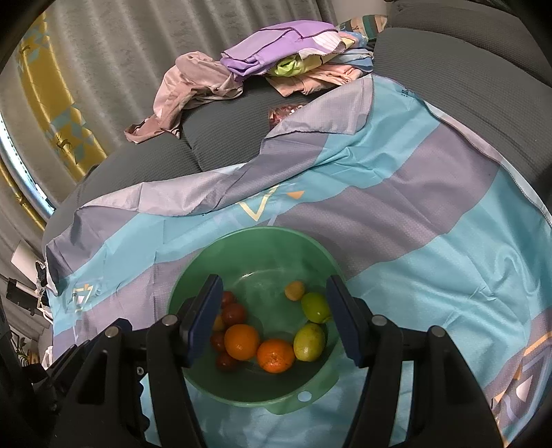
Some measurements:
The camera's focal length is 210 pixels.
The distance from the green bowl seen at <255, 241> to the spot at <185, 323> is 20.2 cm.
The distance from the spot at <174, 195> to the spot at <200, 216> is 9.8 cm.
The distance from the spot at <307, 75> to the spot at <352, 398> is 64.9 cm.
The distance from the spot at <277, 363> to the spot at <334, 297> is 14.4 cm.
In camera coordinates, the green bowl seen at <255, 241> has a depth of 27.6 cm.
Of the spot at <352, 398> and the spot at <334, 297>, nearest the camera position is the spot at <334, 297>.
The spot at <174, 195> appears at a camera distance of 46.5 cm.
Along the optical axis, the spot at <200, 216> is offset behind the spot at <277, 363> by 25.0 cm.
